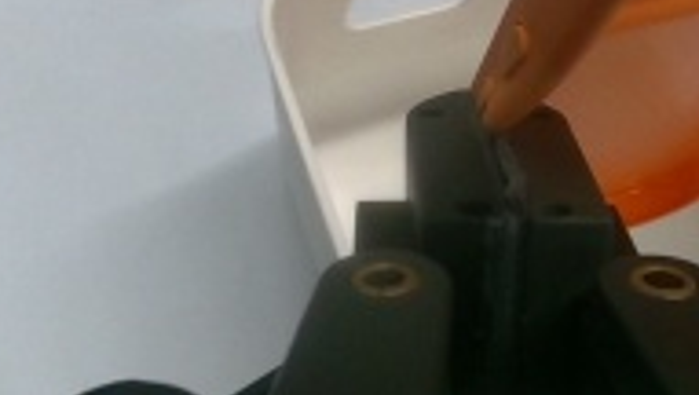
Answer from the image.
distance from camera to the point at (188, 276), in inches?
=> I'd say 10.4 in.
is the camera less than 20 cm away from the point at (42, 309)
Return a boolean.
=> false
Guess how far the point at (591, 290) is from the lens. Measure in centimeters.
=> The camera is 8.2 cm from the point at (591, 290).
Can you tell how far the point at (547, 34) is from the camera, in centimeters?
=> Looks like 9.7 cm.
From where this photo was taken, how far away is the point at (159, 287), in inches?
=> That's 10.3 in.
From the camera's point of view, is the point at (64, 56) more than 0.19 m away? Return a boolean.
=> true
